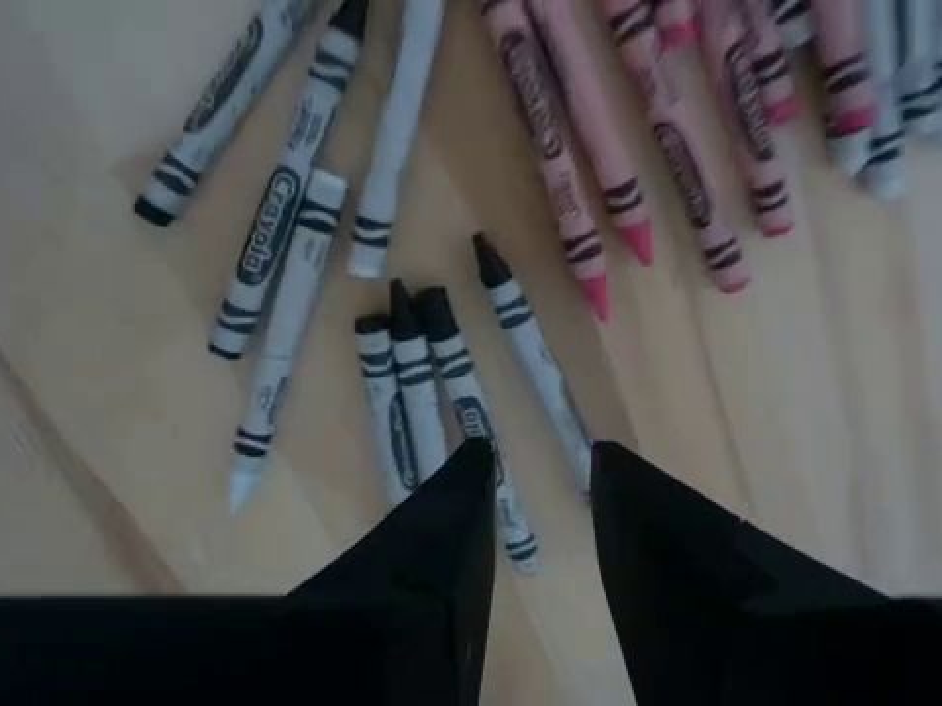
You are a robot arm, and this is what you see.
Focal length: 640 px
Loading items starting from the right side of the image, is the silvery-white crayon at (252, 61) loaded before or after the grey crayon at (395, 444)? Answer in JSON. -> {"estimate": "after"}
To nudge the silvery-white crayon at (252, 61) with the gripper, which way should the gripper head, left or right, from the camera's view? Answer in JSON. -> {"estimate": "left"}
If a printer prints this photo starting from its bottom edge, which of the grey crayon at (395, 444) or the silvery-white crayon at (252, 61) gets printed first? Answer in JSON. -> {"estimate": "the grey crayon"}
